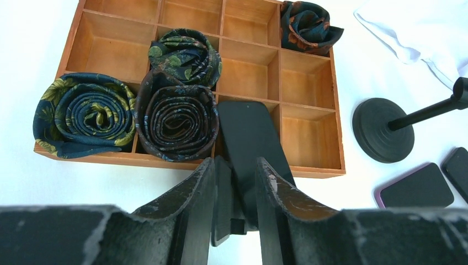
Identify whether the small black folding phone stand at column 382, row 123 is left or right of the gripper in the image. Use a full sentence.
In this image, the small black folding phone stand at column 382, row 123 sits on the gripper's right.

What's the remaining forward stroke to the small black folding phone stand at column 382, row 123 (mm)? No need to be exact. Use a full sentence.
Along where the gripper points, the separation between its tips and the small black folding phone stand at column 382, row 123 is 173 mm.

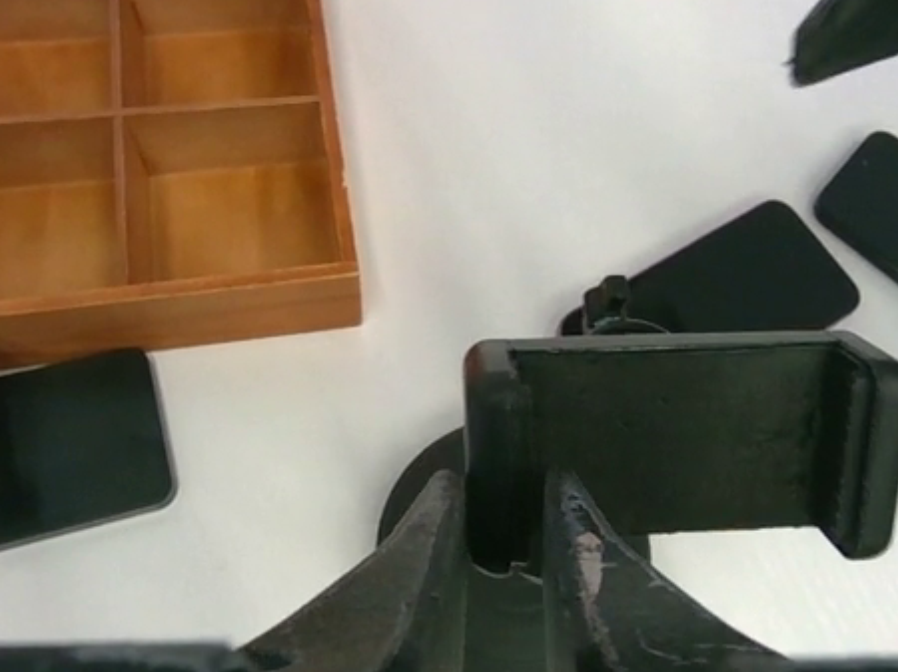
Identify whether the wooden tray at column 76, row 150 is left or right of the gripper in the image. Use a full sentence.
In this image, the wooden tray at column 76, row 150 sits on the gripper's left.

What's the remaining forward stroke to the wooden tray at column 76, row 150 (mm)? No need to be exact. Use a full sentence.
Along where the gripper points, the separation between its tips and the wooden tray at column 76, row 150 is 234 mm.

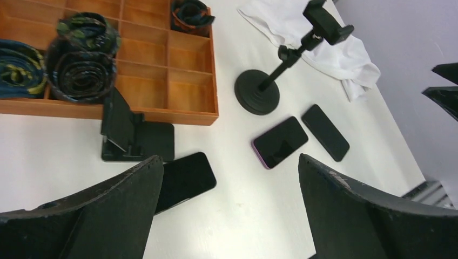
Identify whether the dark phone at column 280, row 141 is left or right of the gripper in the image. Use a full sentence.
In this image, the dark phone at column 280, row 141 sits on the gripper's right.

What's the remaining forward stroke to the dark phone at column 280, row 141 (mm)? No need to be exact. Use a full sentence.
Along where the gripper points, the separation between its tips and the dark phone at column 280, row 141 is 223 mm.

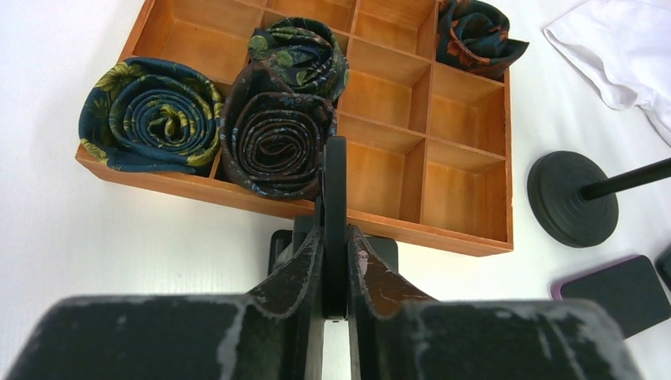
Identify whether the small black folding phone stand at column 571, row 190 is left or right of the gripper in the image. Use a full sentence.
In this image, the small black folding phone stand at column 571, row 190 sits on the gripper's right.

What's the remaining forward stroke to the small black folding phone stand at column 571, row 190 (mm)? No need to be exact. Use a full sentence.
Along where the gripper points, the separation between its tips and the small black folding phone stand at column 571, row 190 is 155 mm.

